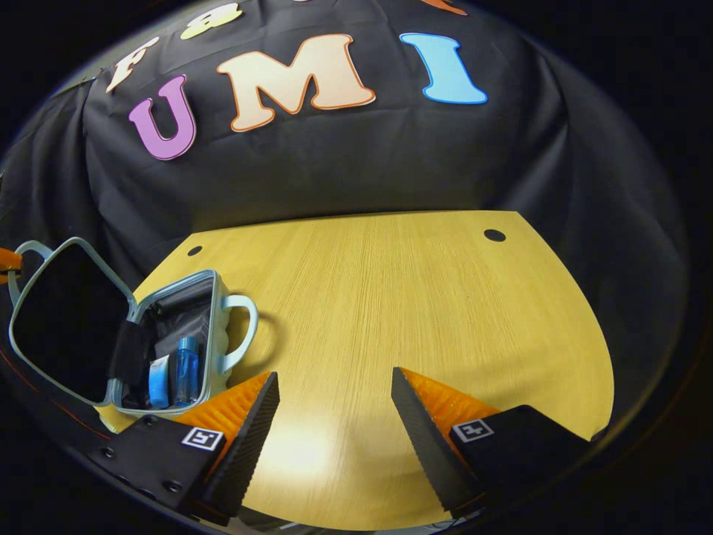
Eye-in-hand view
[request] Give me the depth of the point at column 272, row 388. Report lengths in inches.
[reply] In this image, the depth of the point at column 272, row 388 is roughly 4.8 in.
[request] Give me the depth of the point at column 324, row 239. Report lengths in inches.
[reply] In this image, the depth of the point at column 324, row 239 is roughly 23.5 in.
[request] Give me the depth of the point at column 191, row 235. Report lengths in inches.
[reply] In this image, the depth of the point at column 191, row 235 is roughly 28.4 in.
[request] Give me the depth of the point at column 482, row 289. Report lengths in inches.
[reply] In this image, the depth of the point at column 482, row 289 is roughly 16.0 in.
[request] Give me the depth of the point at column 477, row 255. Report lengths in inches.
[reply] In this image, the depth of the point at column 477, row 255 is roughly 19.1 in.
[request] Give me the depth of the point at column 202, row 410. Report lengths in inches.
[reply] In this image, the depth of the point at column 202, row 410 is roughly 3.0 in.
